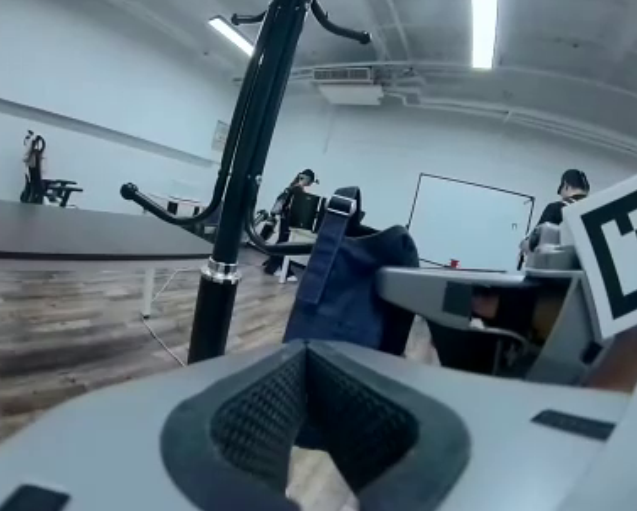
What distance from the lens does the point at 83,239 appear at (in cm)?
81.2

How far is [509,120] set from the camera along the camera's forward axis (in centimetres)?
249.5

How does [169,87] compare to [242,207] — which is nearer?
[242,207]

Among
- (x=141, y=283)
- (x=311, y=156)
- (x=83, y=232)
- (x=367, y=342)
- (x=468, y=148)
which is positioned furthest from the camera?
(x=311, y=156)

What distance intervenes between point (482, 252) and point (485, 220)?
0.324 m

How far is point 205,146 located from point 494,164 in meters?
4.463

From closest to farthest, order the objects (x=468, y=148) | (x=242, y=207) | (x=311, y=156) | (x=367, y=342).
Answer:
(x=367, y=342) < (x=242, y=207) < (x=468, y=148) < (x=311, y=156)

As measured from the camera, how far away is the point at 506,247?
2.266 m

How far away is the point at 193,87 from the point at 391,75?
10.120 ft

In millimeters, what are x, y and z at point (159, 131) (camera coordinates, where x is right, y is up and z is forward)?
(-2419, 1829, 3143)

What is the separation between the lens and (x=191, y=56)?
3004 millimetres

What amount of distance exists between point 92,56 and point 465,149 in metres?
5.064

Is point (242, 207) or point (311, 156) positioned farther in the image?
point (311, 156)

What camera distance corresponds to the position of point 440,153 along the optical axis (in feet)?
10.078

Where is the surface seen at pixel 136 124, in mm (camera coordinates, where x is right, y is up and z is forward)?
(-2617, 1800, 2808)

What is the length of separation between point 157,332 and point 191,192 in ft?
9.429

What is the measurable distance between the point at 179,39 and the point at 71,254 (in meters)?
3.997

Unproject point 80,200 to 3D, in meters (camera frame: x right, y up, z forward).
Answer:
(-3.190, 0.618, 2.557)

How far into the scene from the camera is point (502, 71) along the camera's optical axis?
219.7 cm

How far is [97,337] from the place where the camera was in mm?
1252

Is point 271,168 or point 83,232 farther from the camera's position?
point 271,168

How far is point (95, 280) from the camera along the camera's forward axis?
6.011 feet

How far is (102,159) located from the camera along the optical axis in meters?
2.625
